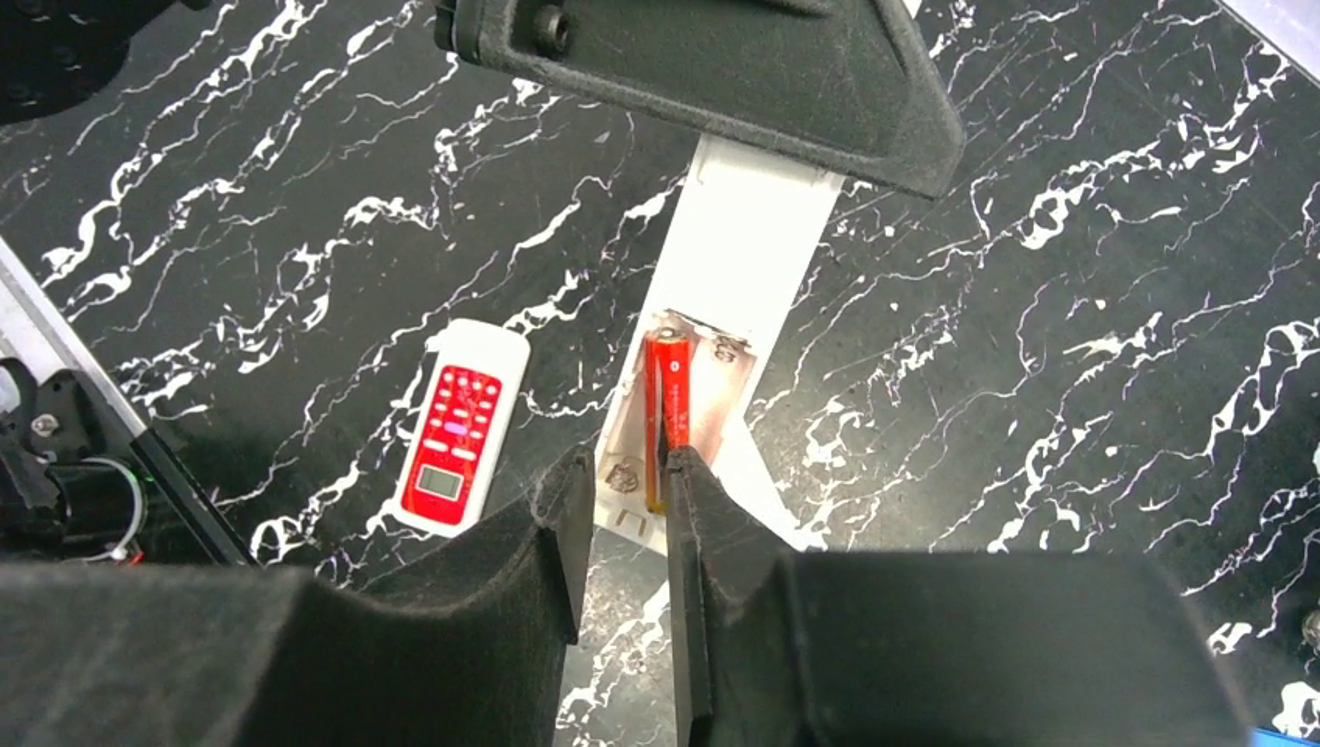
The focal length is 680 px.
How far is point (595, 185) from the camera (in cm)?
44.6
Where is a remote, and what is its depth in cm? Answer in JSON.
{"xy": [438, 505], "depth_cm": 41.5}
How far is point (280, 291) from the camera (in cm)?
45.5
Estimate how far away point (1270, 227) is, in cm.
41.2
